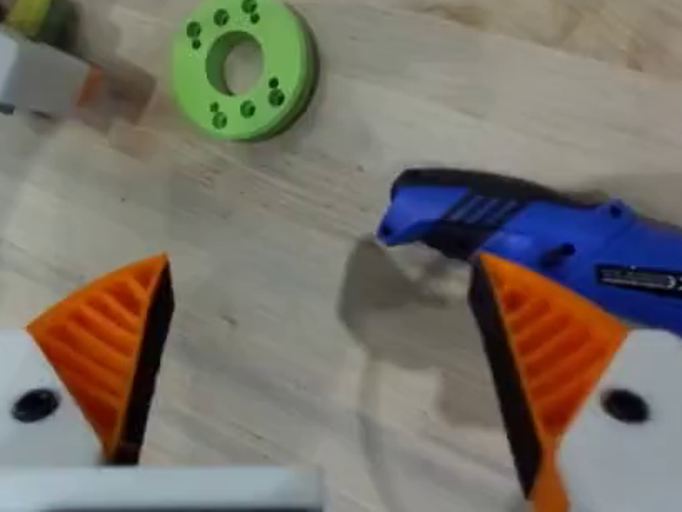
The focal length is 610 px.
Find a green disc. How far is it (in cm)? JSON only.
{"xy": [242, 15], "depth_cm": 35.7}
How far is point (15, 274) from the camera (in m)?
0.45
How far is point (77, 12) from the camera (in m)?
0.42
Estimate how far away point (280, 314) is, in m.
0.38
